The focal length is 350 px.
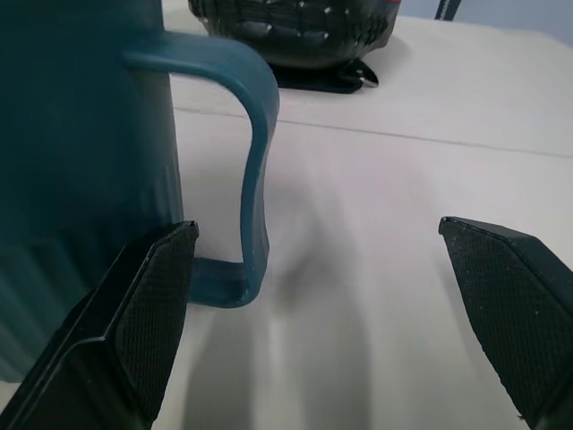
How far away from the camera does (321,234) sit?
0.515 ft

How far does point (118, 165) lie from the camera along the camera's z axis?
0.240 feet

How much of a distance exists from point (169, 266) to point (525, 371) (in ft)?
0.24

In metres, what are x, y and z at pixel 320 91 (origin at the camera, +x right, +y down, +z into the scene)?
(0.032, -0.101, 0.290)

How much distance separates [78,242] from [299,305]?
78mm

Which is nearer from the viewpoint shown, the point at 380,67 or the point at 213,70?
the point at 213,70

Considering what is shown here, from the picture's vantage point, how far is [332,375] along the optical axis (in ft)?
0.36

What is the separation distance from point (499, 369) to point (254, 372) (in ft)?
0.22

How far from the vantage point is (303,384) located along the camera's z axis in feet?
0.35

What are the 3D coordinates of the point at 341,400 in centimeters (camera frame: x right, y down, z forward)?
(1.8, 5.6, 10.5)

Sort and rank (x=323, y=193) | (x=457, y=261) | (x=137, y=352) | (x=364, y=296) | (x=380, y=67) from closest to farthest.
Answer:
(x=137, y=352) → (x=457, y=261) → (x=364, y=296) → (x=323, y=193) → (x=380, y=67)

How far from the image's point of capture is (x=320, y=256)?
0.15 meters

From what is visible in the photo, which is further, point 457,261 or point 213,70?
point 457,261

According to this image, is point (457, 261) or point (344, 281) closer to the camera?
point (457, 261)

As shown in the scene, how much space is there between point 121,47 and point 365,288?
0.365 ft

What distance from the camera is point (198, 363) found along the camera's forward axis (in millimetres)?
110

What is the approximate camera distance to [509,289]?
7.1cm

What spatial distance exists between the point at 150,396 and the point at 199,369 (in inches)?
1.73

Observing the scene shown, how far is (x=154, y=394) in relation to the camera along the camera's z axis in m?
0.07

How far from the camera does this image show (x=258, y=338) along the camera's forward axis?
118 millimetres

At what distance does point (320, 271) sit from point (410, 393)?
0.171 ft

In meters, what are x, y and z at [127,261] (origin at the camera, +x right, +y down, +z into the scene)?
(-0.031, 0.009, 0.070)

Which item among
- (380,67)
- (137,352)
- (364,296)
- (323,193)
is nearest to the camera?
(137,352)
